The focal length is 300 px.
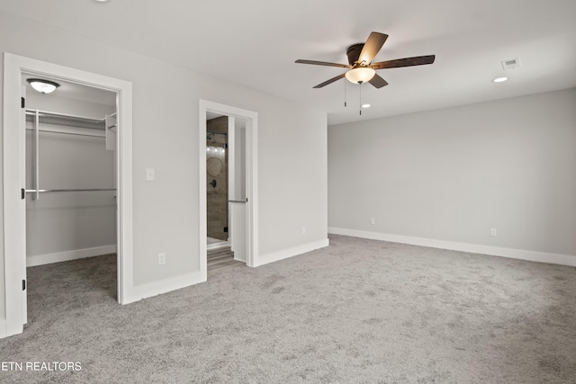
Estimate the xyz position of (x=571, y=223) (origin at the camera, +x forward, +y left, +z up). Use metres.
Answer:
(4.18, -3.95, -0.44)

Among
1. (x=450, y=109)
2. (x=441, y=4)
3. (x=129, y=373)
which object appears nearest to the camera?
(x=129, y=373)

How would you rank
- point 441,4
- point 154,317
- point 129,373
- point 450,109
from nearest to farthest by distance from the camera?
point 129,373, point 441,4, point 154,317, point 450,109

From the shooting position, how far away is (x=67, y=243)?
4.51 metres

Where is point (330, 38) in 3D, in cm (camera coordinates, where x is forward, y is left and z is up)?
(267, -38, 137)

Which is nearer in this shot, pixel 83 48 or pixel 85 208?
pixel 83 48

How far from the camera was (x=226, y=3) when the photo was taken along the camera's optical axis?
2.15 meters

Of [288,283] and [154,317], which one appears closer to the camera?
[154,317]

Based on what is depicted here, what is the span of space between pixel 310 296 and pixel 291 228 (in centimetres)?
179

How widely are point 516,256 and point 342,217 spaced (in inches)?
121

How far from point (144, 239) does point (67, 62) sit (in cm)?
170

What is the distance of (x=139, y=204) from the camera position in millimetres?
2984

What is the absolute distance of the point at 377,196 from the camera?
607cm

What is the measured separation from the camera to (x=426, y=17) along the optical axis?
2336 mm

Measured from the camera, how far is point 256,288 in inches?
129

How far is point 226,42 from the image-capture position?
2.76 m

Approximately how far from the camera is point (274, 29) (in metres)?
2.51

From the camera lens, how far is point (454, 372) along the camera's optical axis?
181cm

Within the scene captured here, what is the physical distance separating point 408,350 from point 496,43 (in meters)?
2.80

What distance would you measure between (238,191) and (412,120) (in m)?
3.56

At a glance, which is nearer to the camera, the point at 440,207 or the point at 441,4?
the point at 441,4

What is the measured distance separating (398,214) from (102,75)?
513 cm

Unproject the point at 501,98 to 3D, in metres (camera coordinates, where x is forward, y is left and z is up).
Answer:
(4.62, -3.29, 1.44)
